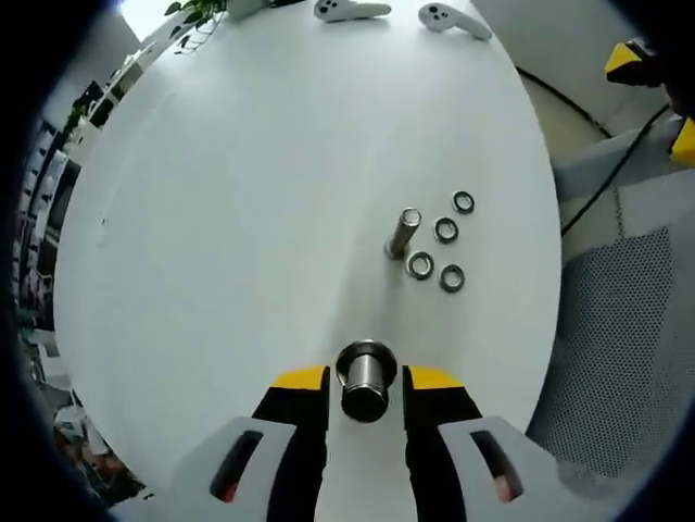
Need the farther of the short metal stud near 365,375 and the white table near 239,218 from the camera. It would be the white table.
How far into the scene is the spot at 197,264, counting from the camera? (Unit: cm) Looks like 16.0 centimeters.
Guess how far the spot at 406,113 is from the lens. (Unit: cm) 17.8 centimeters from the camera.
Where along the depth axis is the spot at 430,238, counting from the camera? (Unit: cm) I'd say 15.9 centimeters.
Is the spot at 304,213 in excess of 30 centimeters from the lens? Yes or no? no
